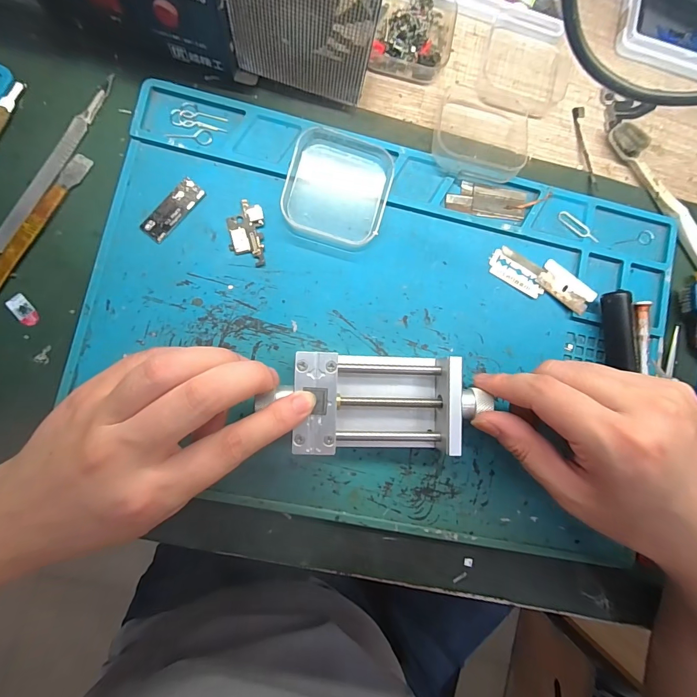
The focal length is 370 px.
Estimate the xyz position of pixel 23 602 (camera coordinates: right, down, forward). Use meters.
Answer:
(-0.762, 0.594, 0.864)

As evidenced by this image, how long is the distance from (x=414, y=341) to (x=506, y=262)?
8.5cm

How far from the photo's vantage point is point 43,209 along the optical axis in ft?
0.73

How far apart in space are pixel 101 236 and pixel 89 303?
0.138 feet

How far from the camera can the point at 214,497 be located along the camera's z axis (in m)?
0.22

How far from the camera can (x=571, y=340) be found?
0.837ft

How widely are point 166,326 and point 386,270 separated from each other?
0.14 m

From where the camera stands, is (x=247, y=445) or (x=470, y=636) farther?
(x=470, y=636)

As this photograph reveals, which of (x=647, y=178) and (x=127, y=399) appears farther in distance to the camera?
(x=647, y=178)

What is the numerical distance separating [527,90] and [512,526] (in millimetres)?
307

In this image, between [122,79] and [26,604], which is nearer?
[122,79]

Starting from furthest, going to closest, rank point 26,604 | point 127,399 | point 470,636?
point 26,604 → point 470,636 → point 127,399

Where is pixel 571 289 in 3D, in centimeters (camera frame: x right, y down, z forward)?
(15.3, -4.1, 25.3)

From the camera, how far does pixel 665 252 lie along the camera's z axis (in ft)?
0.87

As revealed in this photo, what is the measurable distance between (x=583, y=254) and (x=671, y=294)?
2.81 inches

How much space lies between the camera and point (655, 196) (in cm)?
26.7

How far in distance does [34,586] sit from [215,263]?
111.3 centimetres

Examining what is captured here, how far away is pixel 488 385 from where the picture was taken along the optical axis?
0.22 metres

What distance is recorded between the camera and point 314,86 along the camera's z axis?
0.24 metres

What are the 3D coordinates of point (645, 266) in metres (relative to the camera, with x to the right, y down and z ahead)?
(0.210, -0.058, 0.261)

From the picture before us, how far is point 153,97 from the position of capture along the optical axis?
234mm

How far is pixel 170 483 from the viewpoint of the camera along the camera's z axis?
163 mm

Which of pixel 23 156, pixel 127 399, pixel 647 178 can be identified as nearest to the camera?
pixel 127 399
